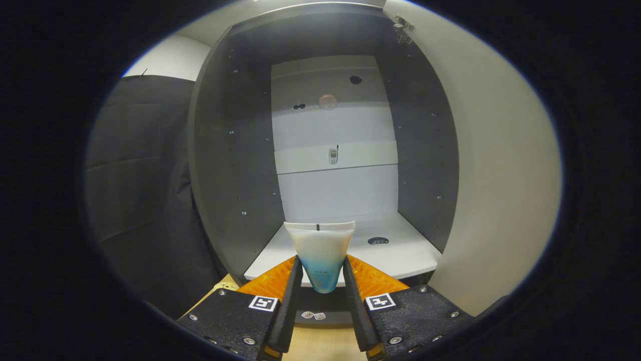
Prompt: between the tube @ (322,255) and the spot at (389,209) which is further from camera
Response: the spot at (389,209)

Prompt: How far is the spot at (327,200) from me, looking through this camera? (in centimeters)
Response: ~44 cm

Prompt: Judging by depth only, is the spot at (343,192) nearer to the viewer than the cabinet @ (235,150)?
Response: no

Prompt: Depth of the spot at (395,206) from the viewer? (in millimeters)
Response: ~434 mm

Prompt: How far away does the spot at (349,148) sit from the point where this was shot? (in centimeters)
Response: ~41 cm

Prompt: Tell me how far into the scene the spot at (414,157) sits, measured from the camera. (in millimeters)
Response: ~307 mm

